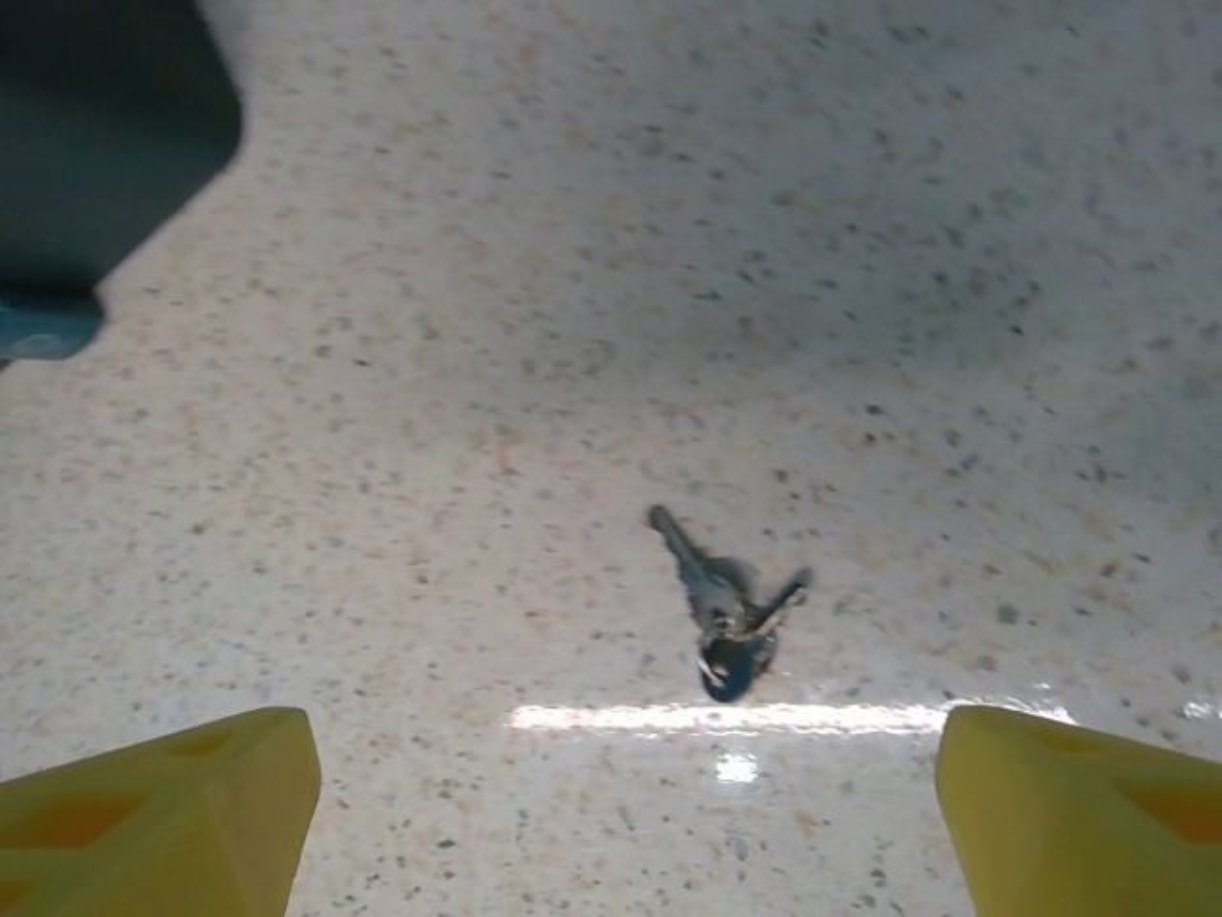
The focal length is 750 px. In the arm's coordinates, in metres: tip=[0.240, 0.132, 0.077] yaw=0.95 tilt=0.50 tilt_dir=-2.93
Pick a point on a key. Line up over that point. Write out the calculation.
Key: at (726, 606)
Spot straight below the gripper: (742, 597)
Offset right in the image ~ -0.003 m
Offset up in the image ~ -0.002 m
Image right, in the arm's axes = (cos(yaw), sin(yaw)) = (cos(0.95), sin(0.95)) = (0.582, 0.813)
Image up, in the arm's axes = (-sin(yaw), cos(yaw)) = (-0.813, 0.582)
Move = offset right * image right + offset up * image up = -0.003 * (0.582, 0.813) + (-0.002) * (-0.813, 0.582) = (0.000, -0.004) m
New position = tip + move = (0.240, 0.132) + (0.000, -0.004) = (0.240, 0.128) m
Distance to move = sqrt(0.000**2 + (-0.004)**2) = 0.004 m
Already lined up (within 0.02 m)? 0.004 < 0.02, so yes
